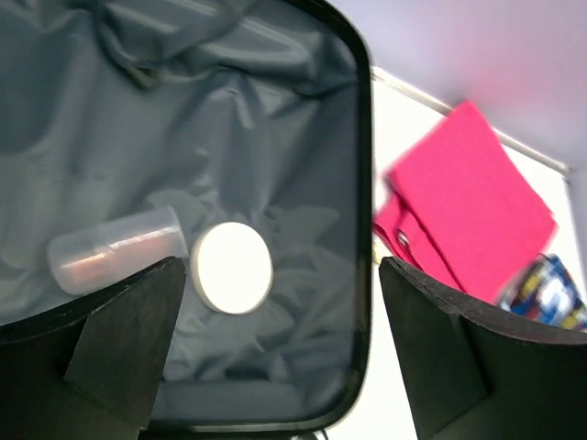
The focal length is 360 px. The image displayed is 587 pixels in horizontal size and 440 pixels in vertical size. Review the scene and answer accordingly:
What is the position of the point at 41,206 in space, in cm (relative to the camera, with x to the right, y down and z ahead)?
(-21.5, -1.6, 30.1)

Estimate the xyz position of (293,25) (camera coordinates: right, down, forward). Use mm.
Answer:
(-2, -222, 396)

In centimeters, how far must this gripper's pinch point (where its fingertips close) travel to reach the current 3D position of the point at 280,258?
23.5

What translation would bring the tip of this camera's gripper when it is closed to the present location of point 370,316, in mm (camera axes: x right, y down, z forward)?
(68, 61, 152)

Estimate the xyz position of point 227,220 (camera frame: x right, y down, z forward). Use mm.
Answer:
(-72, -5, 372)

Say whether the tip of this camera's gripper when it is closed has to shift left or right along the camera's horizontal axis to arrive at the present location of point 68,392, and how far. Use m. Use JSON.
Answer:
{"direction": "left", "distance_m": 0.043}

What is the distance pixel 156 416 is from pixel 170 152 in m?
0.246

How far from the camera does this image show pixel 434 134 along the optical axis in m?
0.567

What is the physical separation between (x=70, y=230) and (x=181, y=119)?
157 mm

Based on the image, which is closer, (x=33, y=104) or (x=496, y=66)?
(x=33, y=104)

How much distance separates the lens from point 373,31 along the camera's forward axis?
1.733 ft

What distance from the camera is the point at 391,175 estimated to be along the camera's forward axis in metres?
0.500

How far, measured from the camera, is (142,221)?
31.9cm

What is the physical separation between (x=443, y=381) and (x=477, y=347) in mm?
22

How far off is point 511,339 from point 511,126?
76.9 centimetres

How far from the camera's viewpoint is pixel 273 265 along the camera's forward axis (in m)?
0.383

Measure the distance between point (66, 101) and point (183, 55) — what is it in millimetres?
124

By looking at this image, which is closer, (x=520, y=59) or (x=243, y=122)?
(x=243, y=122)

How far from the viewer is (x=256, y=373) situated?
318 millimetres

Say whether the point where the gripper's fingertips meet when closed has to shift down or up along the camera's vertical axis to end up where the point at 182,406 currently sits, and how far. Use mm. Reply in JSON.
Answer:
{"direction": "down", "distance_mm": 103}

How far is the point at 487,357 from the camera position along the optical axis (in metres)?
0.069

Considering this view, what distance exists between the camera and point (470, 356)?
76 millimetres

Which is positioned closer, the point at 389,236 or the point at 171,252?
the point at 171,252

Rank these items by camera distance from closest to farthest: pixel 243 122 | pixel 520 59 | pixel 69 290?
1. pixel 69 290
2. pixel 243 122
3. pixel 520 59

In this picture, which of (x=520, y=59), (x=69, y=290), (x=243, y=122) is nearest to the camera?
(x=69, y=290)

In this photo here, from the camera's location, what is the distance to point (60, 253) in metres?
0.283

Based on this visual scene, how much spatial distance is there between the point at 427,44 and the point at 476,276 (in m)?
0.355
